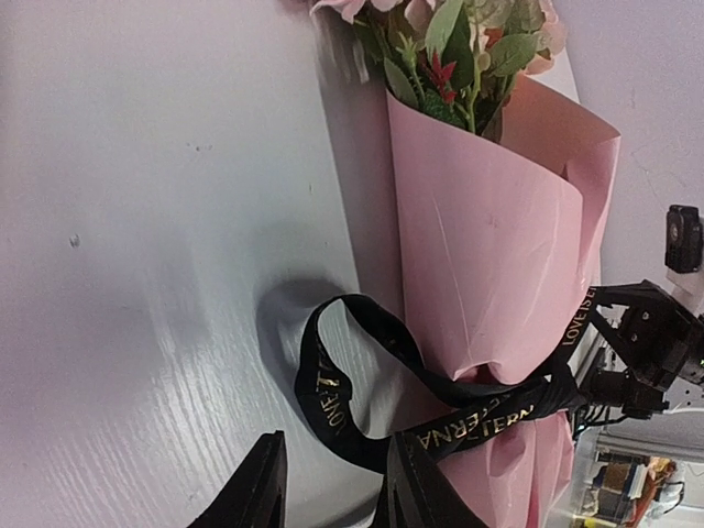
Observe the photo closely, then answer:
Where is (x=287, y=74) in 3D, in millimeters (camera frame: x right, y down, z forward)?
(-27, -91, 170)

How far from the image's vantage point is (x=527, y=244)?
0.491ft

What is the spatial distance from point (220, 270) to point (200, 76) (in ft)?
0.277

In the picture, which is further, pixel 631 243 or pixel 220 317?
pixel 631 243

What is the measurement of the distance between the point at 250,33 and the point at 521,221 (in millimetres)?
153

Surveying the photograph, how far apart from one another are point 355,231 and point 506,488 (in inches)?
7.07

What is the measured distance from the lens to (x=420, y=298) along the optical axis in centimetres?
18.5

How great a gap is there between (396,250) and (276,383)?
0.337 feet

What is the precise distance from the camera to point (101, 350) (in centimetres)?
11.6

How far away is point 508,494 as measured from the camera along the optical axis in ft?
0.595

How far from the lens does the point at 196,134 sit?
142mm

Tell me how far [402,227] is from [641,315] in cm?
23.5

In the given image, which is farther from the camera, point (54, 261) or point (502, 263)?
point (502, 263)

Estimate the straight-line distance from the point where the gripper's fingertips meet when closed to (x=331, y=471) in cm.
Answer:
11.5

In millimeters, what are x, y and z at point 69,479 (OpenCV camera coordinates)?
(-106, 86, 101)

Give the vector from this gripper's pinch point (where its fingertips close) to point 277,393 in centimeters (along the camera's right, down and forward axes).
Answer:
(-3.1, 1.2, 7.2)

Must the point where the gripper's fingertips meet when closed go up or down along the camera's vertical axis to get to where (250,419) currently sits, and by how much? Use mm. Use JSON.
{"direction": "down", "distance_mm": 22}

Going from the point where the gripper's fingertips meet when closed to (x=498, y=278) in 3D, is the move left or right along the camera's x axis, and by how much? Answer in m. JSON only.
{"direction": "right", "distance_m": 0.068}

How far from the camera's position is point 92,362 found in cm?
11.4

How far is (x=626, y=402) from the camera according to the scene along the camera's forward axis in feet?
1.496

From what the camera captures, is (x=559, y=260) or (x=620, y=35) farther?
(x=620, y=35)

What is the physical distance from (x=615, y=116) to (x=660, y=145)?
106mm

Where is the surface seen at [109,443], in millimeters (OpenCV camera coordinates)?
(-91, 73, 115)

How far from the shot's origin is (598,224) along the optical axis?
181 millimetres

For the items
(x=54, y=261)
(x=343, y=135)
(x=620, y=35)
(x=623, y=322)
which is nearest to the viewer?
(x=54, y=261)

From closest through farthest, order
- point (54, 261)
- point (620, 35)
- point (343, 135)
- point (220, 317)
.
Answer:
point (54, 261) < point (220, 317) < point (343, 135) < point (620, 35)

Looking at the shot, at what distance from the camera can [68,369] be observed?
0.353 feet
